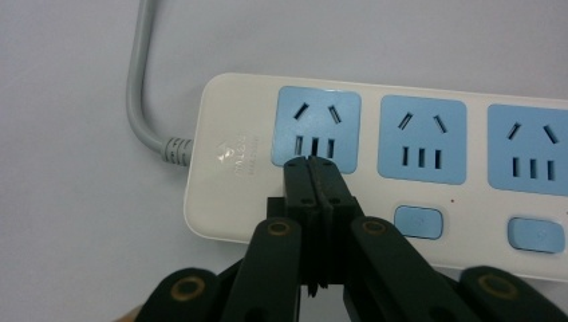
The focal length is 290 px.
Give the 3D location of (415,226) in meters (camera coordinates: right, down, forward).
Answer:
(0.050, 0.025, 0.110)

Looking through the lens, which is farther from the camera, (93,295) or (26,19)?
(26,19)

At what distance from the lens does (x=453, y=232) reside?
4.31 inches

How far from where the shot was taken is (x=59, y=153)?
15.4cm

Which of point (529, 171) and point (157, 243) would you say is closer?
point (529, 171)

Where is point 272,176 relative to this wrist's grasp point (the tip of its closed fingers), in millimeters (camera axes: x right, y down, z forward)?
(-14, -1, 3)

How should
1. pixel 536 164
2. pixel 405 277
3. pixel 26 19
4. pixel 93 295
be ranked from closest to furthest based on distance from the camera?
pixel 405 277, pixel 536 164, pixel 93 295, pixel 26 19

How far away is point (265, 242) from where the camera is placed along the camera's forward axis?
6.6 cm

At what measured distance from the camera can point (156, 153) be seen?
5.95 inches

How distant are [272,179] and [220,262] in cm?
5.4

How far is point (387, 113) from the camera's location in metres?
0.118

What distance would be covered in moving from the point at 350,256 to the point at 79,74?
6.86 inches

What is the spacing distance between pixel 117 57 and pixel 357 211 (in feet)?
0.521

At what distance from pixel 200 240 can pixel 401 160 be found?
0.100 metres

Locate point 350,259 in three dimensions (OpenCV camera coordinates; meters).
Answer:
(0.017, 0.025, 0.073)

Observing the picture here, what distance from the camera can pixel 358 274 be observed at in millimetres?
69

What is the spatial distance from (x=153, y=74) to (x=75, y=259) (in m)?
0.103

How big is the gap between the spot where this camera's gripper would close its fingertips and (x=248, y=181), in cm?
2.4

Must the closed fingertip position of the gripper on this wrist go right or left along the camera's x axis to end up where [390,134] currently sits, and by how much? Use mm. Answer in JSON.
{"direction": "right", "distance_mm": 33}

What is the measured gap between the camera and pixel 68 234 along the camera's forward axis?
14.6cm

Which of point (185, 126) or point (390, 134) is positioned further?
point (185, 126)

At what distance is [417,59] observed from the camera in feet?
0.504

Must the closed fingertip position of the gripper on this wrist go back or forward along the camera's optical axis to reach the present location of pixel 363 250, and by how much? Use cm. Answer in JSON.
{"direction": "back", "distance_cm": 5.0}

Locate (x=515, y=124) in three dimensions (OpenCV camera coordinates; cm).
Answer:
(9.2, -1.5, 11.5)

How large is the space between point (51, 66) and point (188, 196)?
124mm

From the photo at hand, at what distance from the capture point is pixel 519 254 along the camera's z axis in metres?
0.108

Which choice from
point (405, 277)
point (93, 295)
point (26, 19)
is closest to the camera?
point (405, 277)
